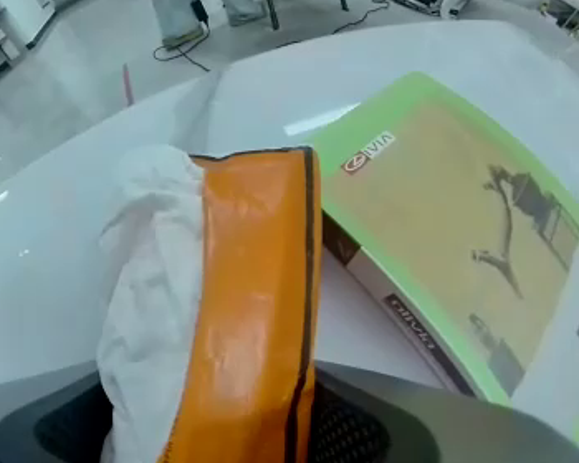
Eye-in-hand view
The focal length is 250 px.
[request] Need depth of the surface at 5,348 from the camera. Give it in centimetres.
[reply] 10.3 centimetres
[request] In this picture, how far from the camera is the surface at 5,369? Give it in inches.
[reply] 3.8 inches
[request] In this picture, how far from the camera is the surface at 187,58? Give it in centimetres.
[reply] 102.0 centimetres
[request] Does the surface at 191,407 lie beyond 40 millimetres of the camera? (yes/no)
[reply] yes
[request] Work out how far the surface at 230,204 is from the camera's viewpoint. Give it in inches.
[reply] 3.3 inches
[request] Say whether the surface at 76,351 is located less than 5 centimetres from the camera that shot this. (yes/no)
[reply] no
